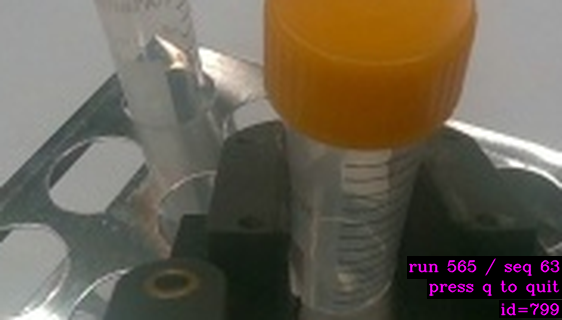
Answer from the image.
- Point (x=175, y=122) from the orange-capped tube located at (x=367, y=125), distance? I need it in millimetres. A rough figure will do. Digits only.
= 78
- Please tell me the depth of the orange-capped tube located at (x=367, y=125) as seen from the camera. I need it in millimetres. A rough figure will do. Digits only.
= 60
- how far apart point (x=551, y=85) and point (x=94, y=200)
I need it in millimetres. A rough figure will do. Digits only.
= 185
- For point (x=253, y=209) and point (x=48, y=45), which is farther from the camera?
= point (x=48, y=45)
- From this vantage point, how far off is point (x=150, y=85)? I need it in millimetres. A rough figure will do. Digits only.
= 128
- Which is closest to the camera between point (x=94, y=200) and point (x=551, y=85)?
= point (x=94, y=200)
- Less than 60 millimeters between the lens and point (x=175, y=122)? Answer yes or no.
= No
